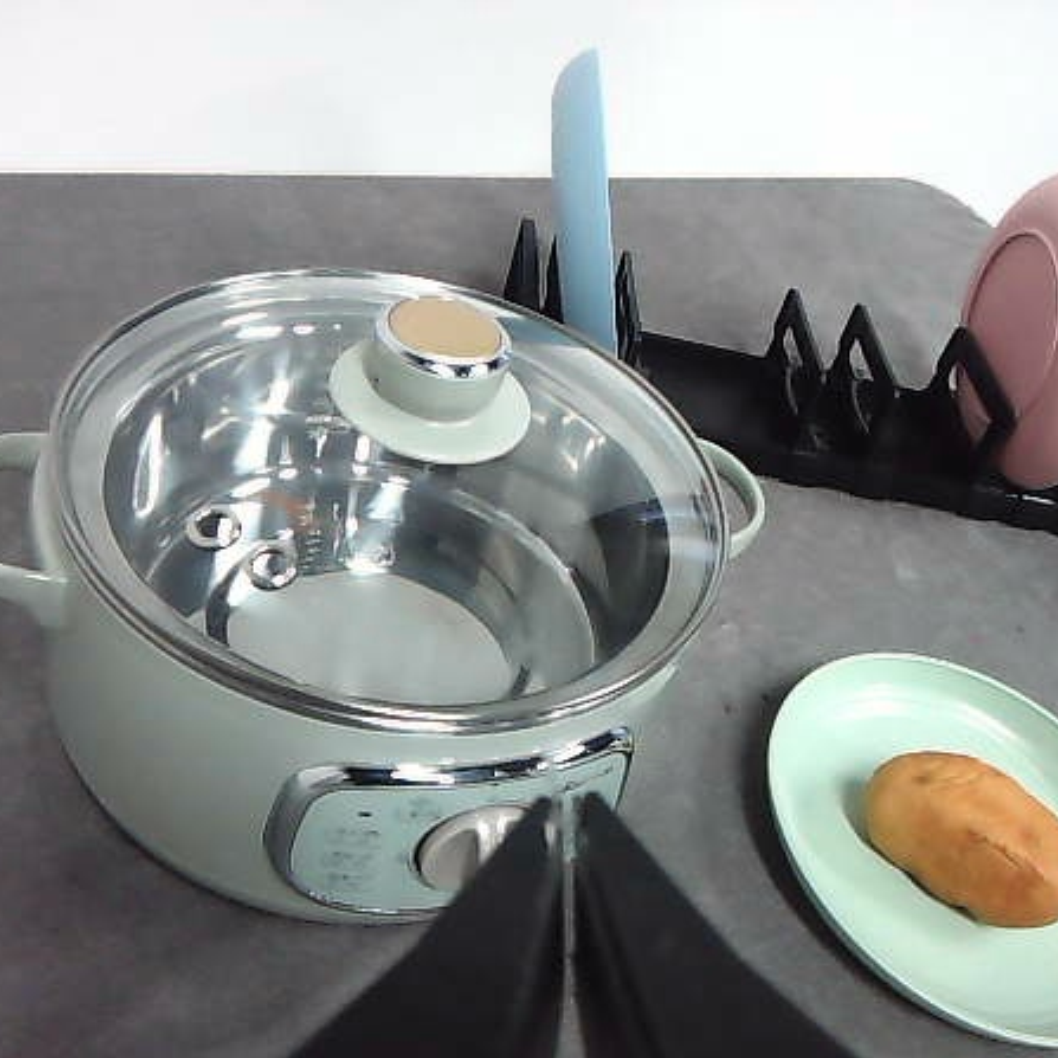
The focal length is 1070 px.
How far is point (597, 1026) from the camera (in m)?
0.099
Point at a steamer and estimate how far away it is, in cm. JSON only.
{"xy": [365, 616], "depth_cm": 49.8}
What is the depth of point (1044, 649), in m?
0.649
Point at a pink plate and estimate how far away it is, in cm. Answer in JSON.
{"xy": [1049, 320], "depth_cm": 63.6}
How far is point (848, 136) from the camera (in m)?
1.089
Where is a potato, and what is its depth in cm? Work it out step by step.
Location: (971, 834)
Edges: (929, 894), (1016, 785)
Span in the image = √((1016 − 929)² + (894 − 785)²) = 139 px
True span ≈ 6.2 cm
Depth = focal length × true span ÷ span in the image = 1070 × 6.2 ÷ 139 = 47.7 cm
